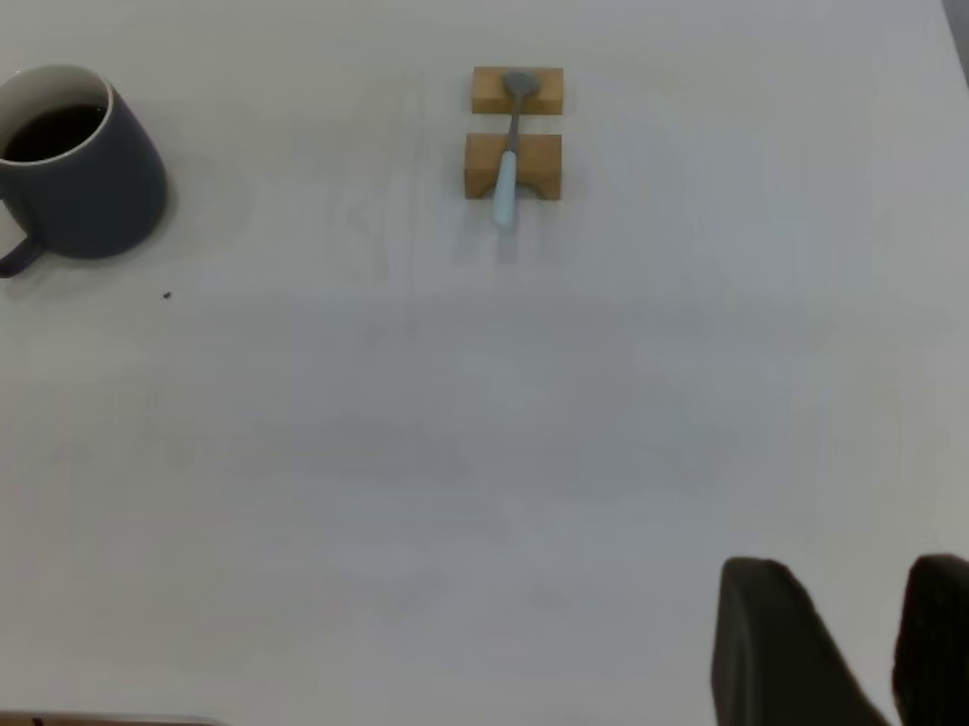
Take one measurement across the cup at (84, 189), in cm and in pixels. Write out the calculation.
Actual span ≈ 11.1 cm
Opposite edges: (84, 70), (84, 259)
Apparent span = 259 - 70 = 189 px
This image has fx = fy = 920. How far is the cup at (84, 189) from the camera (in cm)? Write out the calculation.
Distance from the camera = focal length * actual span / apparent span = 920 * 11.1 / 189 = 54.0 cm
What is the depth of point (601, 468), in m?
0.499
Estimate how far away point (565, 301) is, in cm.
55.3
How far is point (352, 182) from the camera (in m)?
0.602
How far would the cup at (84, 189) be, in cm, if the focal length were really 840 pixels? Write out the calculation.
Distance from the camera = focal length * actual span / apparent span = 840 * 11.1 / 189 = 49.3 cm
